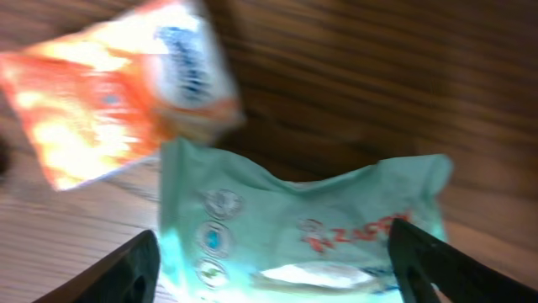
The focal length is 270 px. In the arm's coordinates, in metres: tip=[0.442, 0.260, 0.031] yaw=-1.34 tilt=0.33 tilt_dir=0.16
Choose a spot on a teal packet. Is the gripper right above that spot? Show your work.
Teal packet: pixel (270, 240)
Where the gripper would land: (265, 231)
Offset right in the picture ≈ 0.002 m
Offset up in the picture ≈ -0.005 m
Picture right, in the arm's axes = (cos(yaw), sin(yaw)) = (cos(-1.34), sin(-1.34)) = (0.229, -0.973)
Picture up, in the arm's axes = (-sin(yaw), cos(yaw)) = (0.973, 0.229)
Move = offset right × picture right + offset up × picture up = 0.002 × (0.229, -0.973) + (-0.005) × (0.973, 0.229) = (-0.004, -0.003) m
Target = tip + move = (0.442, 0.260) + (-0.004, -0.003) = (0.438, 0.257) m
Distance to move = √((-0.004)² + (-0.003)²) = 0.005 m
Lined up (within 0.02 m)? 0.005 < 0.02, so yes
